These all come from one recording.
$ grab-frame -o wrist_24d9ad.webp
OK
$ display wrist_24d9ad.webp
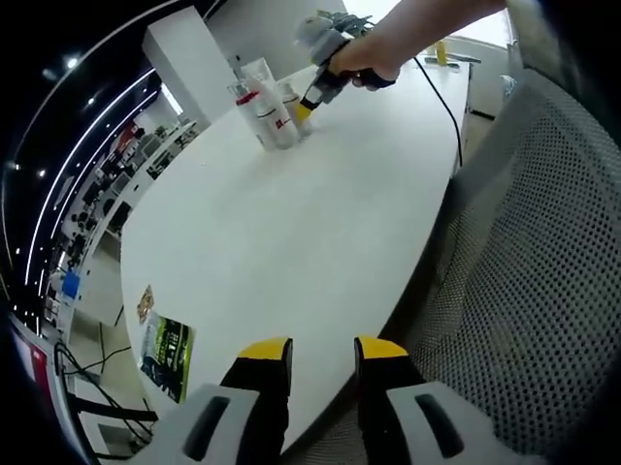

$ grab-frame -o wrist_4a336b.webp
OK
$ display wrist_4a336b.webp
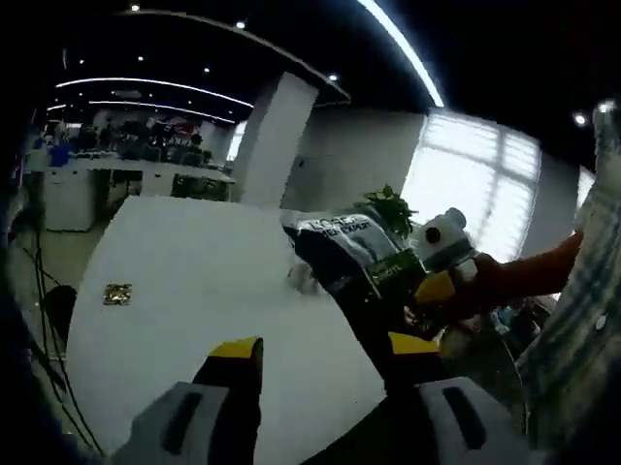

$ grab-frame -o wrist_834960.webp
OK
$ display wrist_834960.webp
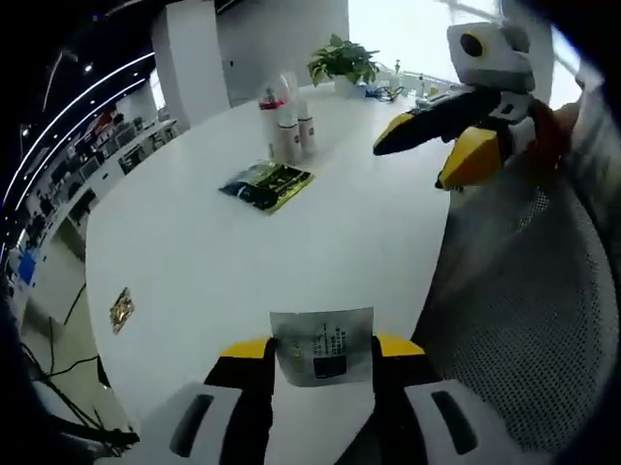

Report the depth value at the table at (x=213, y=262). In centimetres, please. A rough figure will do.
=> 25
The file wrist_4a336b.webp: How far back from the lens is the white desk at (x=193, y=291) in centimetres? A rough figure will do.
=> 35
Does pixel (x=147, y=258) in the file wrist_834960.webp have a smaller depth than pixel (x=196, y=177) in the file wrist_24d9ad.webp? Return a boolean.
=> true
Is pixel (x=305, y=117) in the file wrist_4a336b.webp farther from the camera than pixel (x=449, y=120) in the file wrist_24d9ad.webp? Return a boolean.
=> true
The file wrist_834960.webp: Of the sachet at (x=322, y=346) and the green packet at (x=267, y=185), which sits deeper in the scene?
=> green packet
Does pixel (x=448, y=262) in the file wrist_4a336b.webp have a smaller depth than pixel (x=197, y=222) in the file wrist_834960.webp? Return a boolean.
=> true
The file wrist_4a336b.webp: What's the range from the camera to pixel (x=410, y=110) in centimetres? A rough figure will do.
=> 234
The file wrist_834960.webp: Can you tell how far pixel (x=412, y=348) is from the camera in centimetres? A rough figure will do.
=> 9
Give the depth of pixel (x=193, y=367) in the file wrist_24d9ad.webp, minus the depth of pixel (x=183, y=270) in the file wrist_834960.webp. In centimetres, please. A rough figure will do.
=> -6
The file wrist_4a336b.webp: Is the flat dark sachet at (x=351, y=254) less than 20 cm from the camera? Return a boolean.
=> true
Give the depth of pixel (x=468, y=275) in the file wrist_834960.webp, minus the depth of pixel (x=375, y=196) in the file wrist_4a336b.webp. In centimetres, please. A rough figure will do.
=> -116
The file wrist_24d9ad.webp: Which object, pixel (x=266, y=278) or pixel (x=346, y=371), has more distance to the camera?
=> pixel (x=266, y=278)
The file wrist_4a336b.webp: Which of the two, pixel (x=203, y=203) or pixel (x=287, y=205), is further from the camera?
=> pixel (x=287, y=205)
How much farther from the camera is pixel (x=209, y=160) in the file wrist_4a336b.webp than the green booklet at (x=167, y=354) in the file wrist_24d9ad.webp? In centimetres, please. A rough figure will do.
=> 405
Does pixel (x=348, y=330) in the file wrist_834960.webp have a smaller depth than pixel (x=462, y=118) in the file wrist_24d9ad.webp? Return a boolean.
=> true
